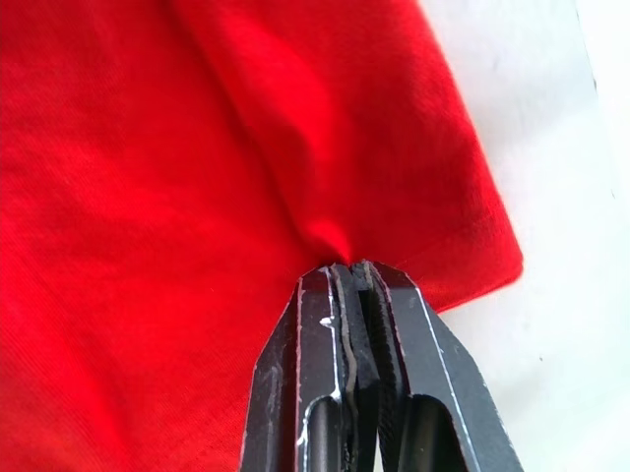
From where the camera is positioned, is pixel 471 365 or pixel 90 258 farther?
pixel 90 258

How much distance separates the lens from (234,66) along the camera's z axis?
79 mm

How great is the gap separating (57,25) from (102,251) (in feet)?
0.15

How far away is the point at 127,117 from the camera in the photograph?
0.08m

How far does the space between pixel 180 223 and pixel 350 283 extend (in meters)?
0.04

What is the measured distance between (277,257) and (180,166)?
32 millimetres

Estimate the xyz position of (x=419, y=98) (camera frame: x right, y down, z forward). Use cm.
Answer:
(2.3, -3.0, 8.5)

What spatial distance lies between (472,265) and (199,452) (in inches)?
3.47

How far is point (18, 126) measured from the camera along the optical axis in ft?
0.26

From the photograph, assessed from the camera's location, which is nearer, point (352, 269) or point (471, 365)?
point (471, 365)

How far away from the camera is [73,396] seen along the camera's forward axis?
9.0 centimetres

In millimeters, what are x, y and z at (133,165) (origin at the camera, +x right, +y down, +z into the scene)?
(-41, -15, 86)

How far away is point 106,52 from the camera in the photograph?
0.254 ft

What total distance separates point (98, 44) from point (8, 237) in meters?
0.04

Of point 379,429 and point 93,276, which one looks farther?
point 93,276

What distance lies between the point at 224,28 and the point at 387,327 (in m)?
0.07

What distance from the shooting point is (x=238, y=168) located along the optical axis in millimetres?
90

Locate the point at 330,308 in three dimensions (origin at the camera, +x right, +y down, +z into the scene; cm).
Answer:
(0.3, 1.4, 7.2)

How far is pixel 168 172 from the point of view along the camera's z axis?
0.09 meters

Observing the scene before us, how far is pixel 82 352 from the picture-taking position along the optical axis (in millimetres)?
91

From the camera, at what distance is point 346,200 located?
0.306 feet
